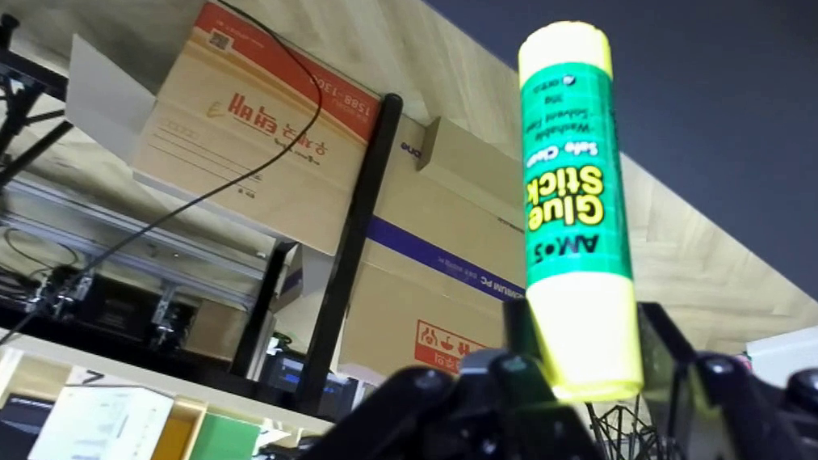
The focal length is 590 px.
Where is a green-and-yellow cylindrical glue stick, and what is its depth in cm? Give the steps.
Pixel: (578, 250)
Edge pixels: (526, 216), (624, 207)
Size in pixels = sqrt((624 - 526)^2 + (216 - 207)^2) = 98 px
Actual size ≈ 2.7 cm
Depth = focal length * actual size / size in pixels = 590 * 2.7 / 98 = 16.3 cm
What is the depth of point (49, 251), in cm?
259.9
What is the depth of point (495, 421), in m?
0.118
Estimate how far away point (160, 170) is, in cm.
108.1
